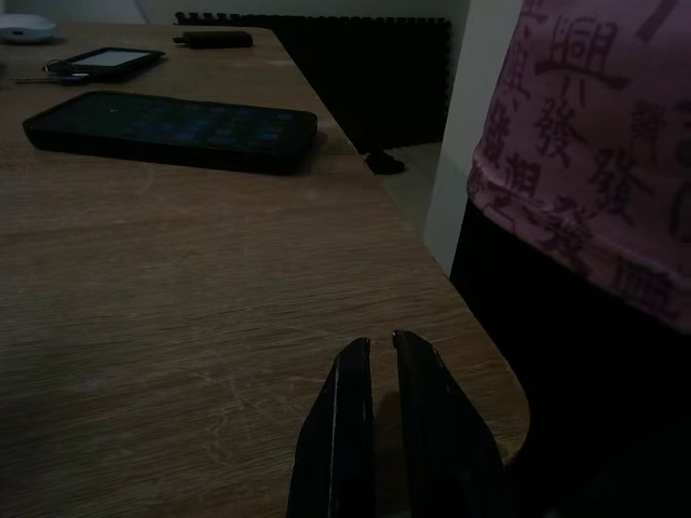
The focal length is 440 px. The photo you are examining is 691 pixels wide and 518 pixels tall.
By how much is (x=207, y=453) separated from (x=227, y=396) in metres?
0.017

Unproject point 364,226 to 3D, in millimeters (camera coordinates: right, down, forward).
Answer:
(9, -14, 204)

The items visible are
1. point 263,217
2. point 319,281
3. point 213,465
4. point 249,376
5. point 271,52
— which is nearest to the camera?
point 213,465

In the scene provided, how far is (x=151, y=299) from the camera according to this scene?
0.152 metres

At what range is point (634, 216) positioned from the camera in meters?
0.263

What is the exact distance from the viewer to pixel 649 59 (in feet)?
0.747

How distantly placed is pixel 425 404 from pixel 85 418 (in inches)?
3.65

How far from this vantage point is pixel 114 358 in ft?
0.430

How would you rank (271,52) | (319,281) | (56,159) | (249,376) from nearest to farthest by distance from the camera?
(249,376)
(319,281)
(56,159)
(271,52)

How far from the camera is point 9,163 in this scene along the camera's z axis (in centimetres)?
24.1

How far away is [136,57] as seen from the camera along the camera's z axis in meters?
0.453

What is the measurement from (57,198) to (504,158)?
308 millimetres

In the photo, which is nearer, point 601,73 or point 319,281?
point 319,281

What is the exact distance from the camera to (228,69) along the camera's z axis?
1.483 ft

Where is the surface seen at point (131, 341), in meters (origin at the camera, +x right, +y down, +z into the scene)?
(-0.068, 0.027, 0.137)

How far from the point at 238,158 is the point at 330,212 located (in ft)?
0.230

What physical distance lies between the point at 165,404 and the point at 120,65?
15.74 inches

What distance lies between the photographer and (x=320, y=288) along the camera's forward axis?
0.164m

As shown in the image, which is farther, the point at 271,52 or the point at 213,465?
the point at 271,52

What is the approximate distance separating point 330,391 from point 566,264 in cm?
27.9

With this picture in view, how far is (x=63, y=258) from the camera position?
0.170 meters

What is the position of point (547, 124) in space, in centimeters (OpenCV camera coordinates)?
(14.0, -9.1, 30.0)

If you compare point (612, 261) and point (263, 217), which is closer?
point (263, 217)
